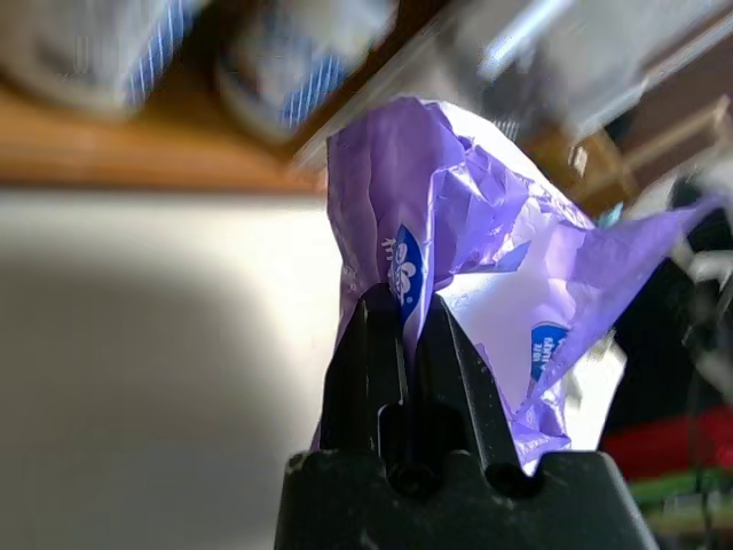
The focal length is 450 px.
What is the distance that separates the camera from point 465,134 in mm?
109

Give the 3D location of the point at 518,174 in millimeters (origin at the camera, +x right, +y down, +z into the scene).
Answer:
(40, -27, 120)

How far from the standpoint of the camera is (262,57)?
0.235 metres

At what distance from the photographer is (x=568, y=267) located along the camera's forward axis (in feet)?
0.429

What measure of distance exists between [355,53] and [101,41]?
113 mm

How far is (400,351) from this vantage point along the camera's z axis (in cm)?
7.9

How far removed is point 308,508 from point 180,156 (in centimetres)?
19.4

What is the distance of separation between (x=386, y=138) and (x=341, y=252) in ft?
0.098

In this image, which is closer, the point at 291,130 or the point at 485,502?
the point at 485,502

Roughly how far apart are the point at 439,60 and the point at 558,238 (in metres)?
0.123

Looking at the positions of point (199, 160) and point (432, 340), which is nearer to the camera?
point (432, 340)

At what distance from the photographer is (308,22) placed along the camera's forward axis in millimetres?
217

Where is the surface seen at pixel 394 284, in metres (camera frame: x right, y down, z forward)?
(0.005, 0.001, 0.090)

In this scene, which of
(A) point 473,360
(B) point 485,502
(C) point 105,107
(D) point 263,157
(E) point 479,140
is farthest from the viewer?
(D) point 263,157

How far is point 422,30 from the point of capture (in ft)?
0.672

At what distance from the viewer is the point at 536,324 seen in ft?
0.415

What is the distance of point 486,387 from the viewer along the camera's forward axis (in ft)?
0.243

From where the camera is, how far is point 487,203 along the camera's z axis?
0.110m

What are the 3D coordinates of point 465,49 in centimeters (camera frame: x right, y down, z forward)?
(4.5, -10.6, 20.7)

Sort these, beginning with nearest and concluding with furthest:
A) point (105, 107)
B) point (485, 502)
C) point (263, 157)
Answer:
1. point (485, 502)
2. point (105, 107)
3. point (263, 157)

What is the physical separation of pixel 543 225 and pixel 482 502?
0.090 m

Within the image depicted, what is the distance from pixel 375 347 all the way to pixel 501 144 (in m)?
0.071

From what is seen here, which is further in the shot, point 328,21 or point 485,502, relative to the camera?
point 328,21
